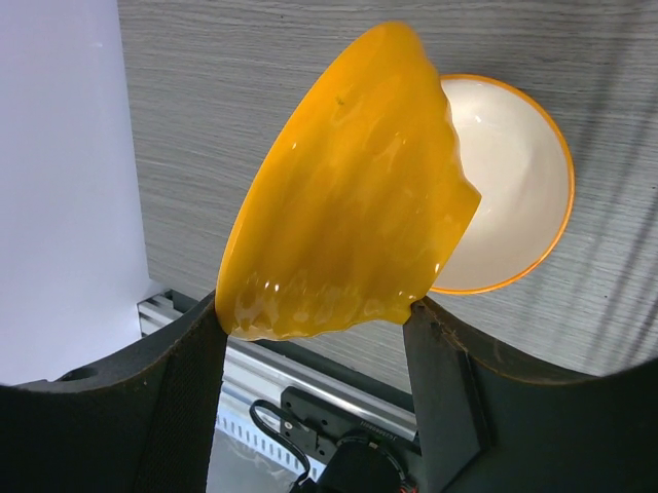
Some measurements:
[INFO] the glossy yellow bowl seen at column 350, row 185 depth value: 11.9cm
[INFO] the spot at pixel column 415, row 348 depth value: 12.7cm
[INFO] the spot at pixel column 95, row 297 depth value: 42.9cm
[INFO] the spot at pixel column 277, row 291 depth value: 12.6cm
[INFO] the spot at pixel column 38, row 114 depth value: 33.4cm
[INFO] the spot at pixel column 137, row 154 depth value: 39.0cm
